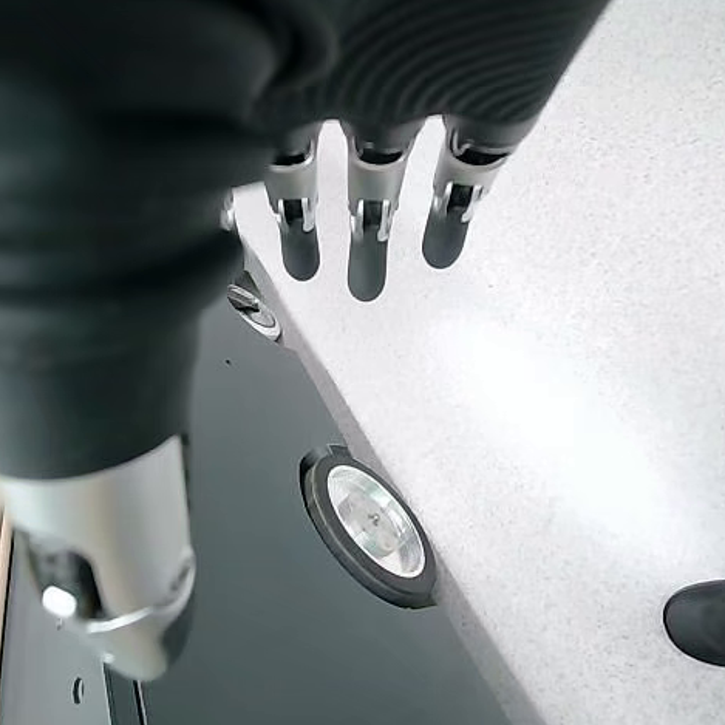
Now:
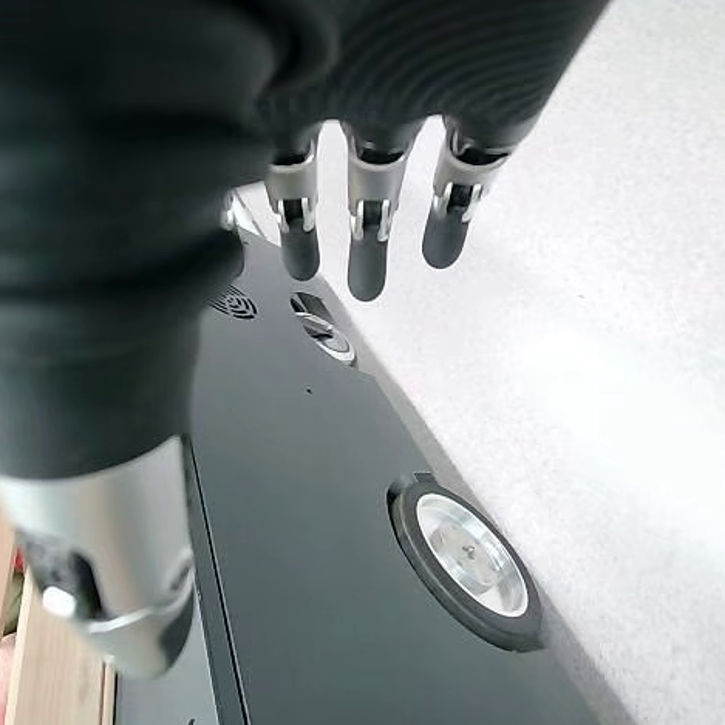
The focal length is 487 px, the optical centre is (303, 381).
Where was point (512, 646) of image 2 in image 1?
[407, 604]
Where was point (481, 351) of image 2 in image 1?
[398, 332]
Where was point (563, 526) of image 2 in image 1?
[460, 496]
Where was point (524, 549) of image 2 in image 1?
[425, 517]
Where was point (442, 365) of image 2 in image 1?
[362, 344]
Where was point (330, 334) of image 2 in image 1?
[256, 308]
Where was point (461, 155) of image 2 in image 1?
on the gripper
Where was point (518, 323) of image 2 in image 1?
[433, 307]
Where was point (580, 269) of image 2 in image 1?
[491, 260]
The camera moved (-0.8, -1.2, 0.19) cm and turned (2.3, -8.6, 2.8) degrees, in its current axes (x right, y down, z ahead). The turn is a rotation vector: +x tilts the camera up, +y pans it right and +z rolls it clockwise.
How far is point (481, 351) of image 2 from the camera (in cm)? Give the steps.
Match in image 1: (398, 332)
Lens distortion: small
Corrected for the turn = (398, 332) rotated by (-2.3, 8.6, -2.8) degrees = (474, 343)
Shift in y = 343 - 351 = -8 px, too small to triangulate
Depth by eye ≈ 76.5 cm
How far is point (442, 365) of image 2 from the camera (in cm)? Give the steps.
Match in image 1: (362, 344)
Lens distortion: small
Corrected for the turn = (362, 344) rotated by (-2.3, 8.6, -2.8) degrees = (436, 358)
Shift in y = 358 - 365 = -7 px, too small to triangulate
Depth by eye ≈ 82.1 cm
